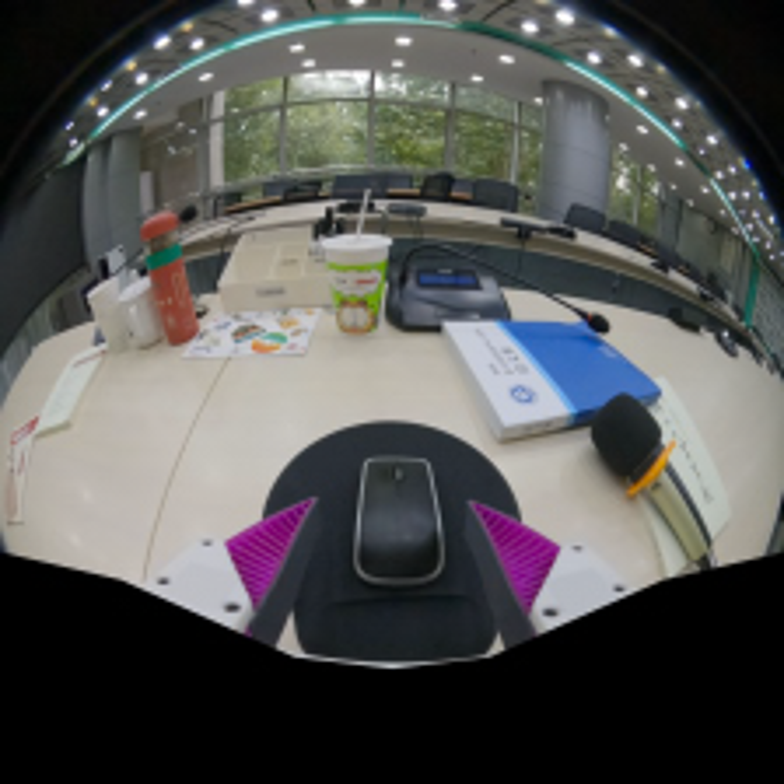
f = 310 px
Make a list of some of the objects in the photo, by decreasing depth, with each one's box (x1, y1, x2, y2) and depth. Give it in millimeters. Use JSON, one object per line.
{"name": "black chair", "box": [385, 172, 413, 189], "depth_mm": 3591}
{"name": "black chair", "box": [262, 178, 298, 196], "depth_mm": 3268}
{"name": "black chair", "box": [606, 220, 644, 248], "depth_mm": 2867}
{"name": "black chair", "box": [472, 178, 518, 214], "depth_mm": 2456}
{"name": "black chair", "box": [564, 203, 606, 234], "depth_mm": 2455}
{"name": "black chair", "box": [420, 172, 455, 203], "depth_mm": 2294}
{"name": "black chair", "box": [284, 182, 322, 203], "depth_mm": 2209}
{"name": "sticker sheet", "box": [182, 308, 322, 357], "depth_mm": 438}
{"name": "black conference microphone", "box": [399, 242, 609, 332], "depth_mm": 408}
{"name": "green and white cup", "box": [322, 234, 392, 332], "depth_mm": 354}
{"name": "orange bottle", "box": [140, 210, 200, 346], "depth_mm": 343}
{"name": "blue and white book", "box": [441, 322, 662, 441], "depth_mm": 335}
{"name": "black computer mouse", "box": [354, 455, 444, 588], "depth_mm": 189}
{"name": "black mouse pad", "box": [262, 424, 518, 662], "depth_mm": 162}

